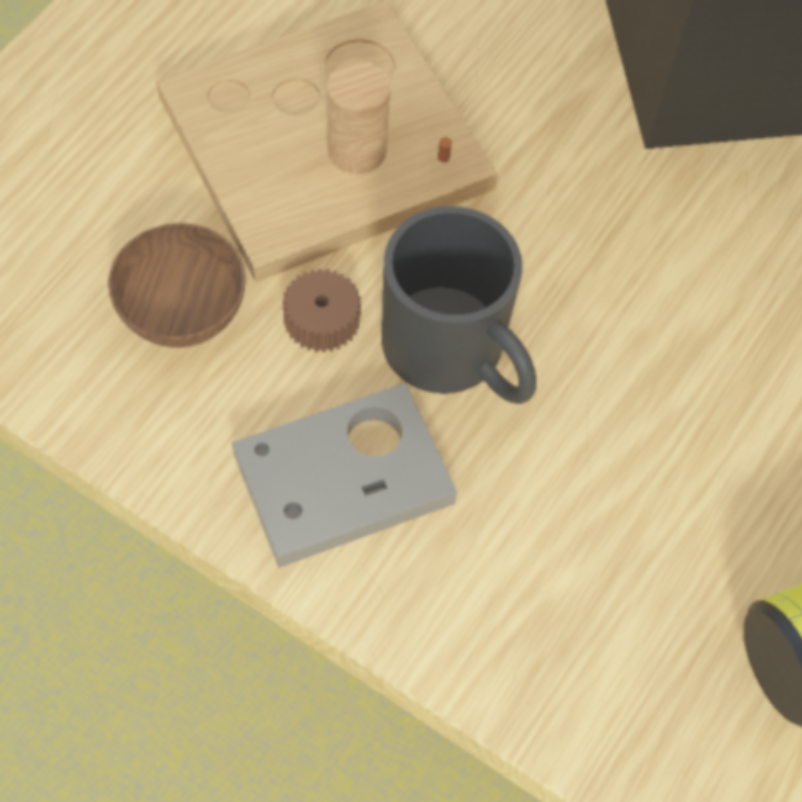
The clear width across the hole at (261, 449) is 0.8 cm.
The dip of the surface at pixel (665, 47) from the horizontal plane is 90 degrees.
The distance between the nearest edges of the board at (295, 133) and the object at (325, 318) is 1.7 cm.
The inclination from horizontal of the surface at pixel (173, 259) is 1 degree.
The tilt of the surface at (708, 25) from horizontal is 90 degrees.
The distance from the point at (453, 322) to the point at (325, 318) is 9.6 cm.
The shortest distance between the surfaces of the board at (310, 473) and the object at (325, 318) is 4.1 cm.
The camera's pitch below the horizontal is 62 degrees.
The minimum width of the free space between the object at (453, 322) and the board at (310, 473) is 0.7 cm.
